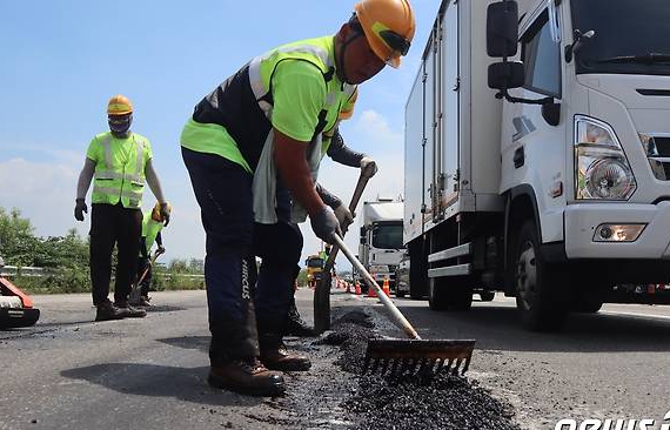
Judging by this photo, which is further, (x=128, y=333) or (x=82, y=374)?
(x=128, y=333)

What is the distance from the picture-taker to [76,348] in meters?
4.35

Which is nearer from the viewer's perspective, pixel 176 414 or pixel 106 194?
pixel 176 414

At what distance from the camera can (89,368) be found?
354cm

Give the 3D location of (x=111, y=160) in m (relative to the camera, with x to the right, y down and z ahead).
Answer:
(-2.22, -0.54, 7.10)

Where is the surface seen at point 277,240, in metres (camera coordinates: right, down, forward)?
(-0.29, 0.13, 3.71)

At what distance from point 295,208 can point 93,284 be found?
3807mm

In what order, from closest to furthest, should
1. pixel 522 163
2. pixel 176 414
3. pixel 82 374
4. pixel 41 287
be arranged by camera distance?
pixel 176 414
pixel 82 374
pixel 522 163
pixel 41 287

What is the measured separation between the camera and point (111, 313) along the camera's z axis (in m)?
6.68

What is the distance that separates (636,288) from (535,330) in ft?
2.84

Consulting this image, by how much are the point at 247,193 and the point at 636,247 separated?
9.72 ft

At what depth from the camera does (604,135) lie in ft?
16.5

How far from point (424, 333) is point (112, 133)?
3.77 metres

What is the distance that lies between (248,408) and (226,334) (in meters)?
0.45

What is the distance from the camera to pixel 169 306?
32.9 feet

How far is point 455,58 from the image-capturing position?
7615mm

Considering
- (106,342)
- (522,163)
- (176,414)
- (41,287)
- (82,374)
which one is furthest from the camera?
(41,287)

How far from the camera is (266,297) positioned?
3.75 metres

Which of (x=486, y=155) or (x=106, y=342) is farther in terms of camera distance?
(x=486, y=155)

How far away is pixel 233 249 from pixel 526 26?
4.32 m

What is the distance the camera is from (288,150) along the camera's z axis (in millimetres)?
3047

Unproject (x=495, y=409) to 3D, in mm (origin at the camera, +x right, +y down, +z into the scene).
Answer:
(584, 708, 2628)

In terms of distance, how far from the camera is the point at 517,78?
17.9ft
